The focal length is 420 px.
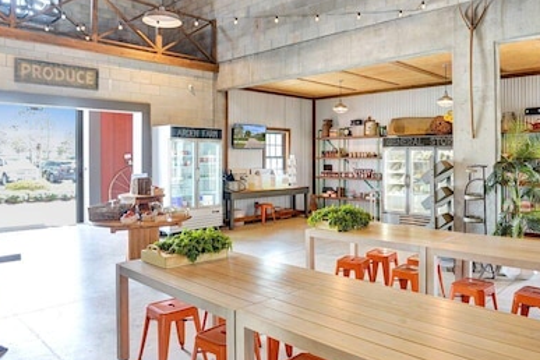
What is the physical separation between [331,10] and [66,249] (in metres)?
5.73

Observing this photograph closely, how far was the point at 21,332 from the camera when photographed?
3986mm

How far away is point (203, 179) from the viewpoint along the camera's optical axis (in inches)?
350

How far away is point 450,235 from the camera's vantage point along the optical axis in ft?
13.1

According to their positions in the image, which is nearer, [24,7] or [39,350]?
[39,350]

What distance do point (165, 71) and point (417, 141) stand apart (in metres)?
5.24

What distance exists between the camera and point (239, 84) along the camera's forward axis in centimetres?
852

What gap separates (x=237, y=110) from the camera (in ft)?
32.0

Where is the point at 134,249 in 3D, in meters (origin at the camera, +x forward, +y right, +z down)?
(5.12, -1.51, 0.78)

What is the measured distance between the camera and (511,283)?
16.2 ft

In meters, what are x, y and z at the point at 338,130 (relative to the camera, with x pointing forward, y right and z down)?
(10.72, 1.78, -1.28)

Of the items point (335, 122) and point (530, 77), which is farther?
point (335, 122)

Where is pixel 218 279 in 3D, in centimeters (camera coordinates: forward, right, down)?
(270, -30, 61)

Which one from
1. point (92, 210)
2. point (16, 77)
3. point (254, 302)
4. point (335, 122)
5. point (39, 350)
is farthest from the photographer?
point (335, 122)

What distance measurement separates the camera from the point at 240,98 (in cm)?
977

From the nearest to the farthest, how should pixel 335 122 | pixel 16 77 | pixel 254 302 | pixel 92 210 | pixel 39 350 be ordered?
1. pixel 254 302
2. pixel 39 350
3. pixel 92 210
4. pixel 16 77
5. pixel 335 122

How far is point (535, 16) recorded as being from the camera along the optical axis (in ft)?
14.4

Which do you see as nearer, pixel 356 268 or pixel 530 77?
pixel 356 268

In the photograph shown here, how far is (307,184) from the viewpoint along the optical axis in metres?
11.5

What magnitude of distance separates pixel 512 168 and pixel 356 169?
5842mm

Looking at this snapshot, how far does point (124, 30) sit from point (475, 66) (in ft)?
25.2

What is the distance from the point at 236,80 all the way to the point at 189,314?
6.22m

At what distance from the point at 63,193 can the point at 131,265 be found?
8469 millimetres
